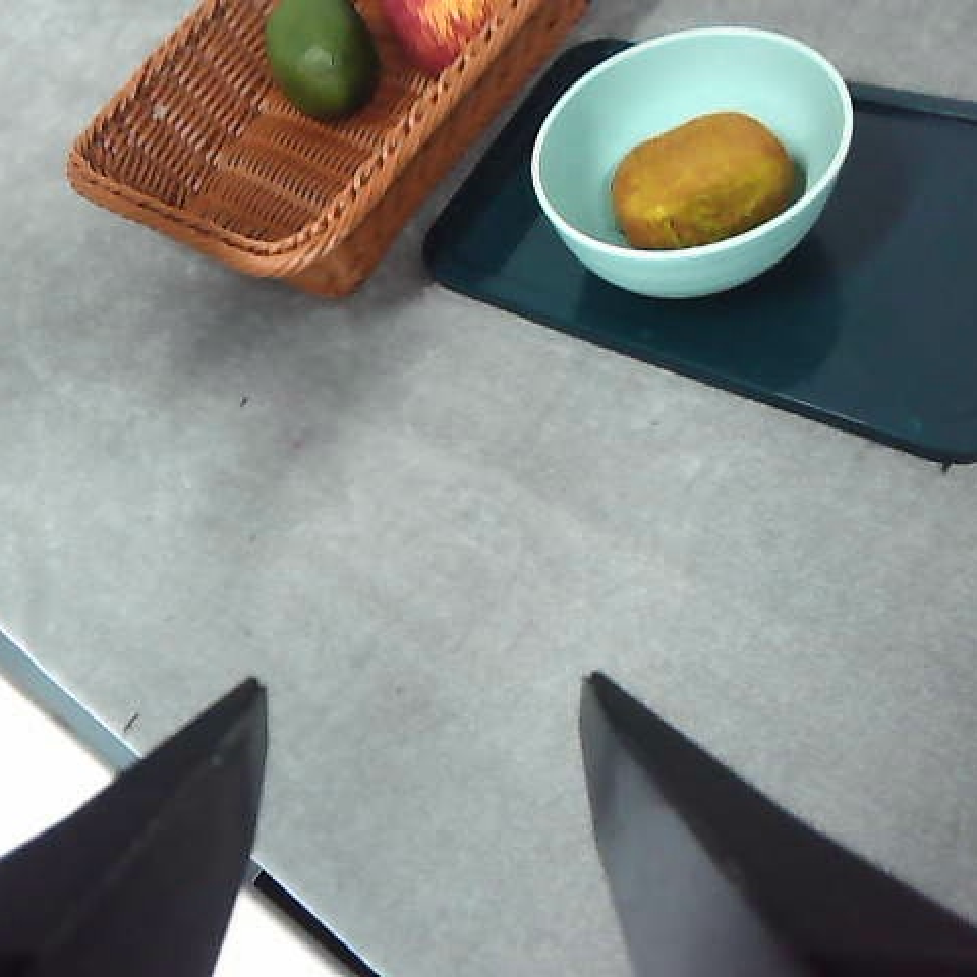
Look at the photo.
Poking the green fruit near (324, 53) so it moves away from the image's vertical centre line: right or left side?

Right.

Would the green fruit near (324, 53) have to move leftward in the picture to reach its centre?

No.

